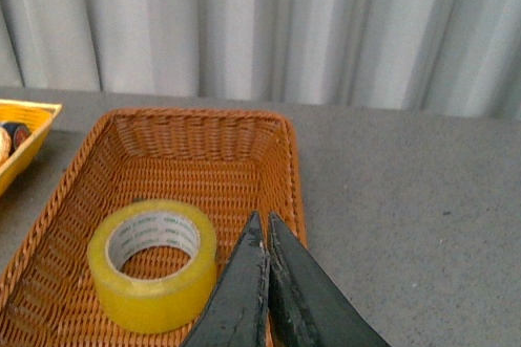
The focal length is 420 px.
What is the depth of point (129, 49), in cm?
68.0
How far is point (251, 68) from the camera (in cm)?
67.9
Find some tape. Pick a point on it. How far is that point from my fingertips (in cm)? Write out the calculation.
Where the fingertips would meet: pixel (251, 221), depth ≈ 10.0 cm
Tape: pixel (148, 306), depth ≈ 32.1 cm
Forward = object depth - fingertip depth = 32.1 - 10.0 = 22.1 cm
Right of the fingertips ≈ -6.1 cm
Down from the fingertips ≈ 11.5 cm
Distance = √(forward² + right² + down²) = √(22.1² + (-6.1)² + 11.5²) = 25.6 cm
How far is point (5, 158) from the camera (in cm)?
48.3
